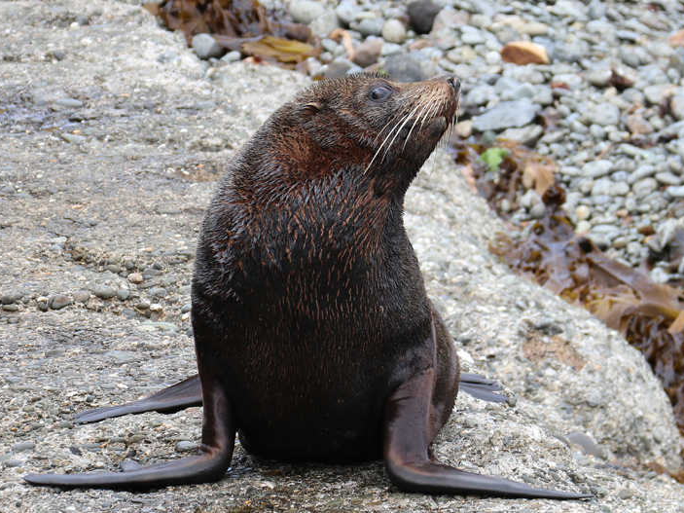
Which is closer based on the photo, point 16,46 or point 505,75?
point 16,46

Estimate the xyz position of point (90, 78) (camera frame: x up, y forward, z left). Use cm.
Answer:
(199, 925, 280)

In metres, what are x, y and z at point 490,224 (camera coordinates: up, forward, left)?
(0.38, 9.63, -1.74)

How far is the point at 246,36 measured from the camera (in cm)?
1145

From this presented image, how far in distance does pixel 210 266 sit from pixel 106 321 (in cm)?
194

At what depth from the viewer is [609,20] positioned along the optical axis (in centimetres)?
1482

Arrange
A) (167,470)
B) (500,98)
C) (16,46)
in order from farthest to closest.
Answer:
1. (500,98)
2. (16,46)
3. (167,470)

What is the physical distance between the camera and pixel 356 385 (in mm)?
3332

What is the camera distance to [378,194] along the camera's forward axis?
3.37 m

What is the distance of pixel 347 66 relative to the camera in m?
11.4

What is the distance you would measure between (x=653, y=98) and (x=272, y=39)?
563cm

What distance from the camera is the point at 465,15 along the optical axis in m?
14.0

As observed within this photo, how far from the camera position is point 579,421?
19.6ft

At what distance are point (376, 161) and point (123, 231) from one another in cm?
326

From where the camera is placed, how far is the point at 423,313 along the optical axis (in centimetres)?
353

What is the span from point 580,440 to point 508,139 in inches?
246

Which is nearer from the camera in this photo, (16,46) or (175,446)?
(175,446)

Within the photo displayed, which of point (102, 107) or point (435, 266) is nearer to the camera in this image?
point (435, 266)

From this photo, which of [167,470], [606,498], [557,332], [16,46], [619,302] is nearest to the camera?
[167,470]

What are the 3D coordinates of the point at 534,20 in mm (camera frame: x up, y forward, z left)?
(4028, 14070, -3295)

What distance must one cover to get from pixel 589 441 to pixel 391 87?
3.38 metres

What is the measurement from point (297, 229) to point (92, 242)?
3083mm

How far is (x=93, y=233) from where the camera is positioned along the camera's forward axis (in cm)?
602
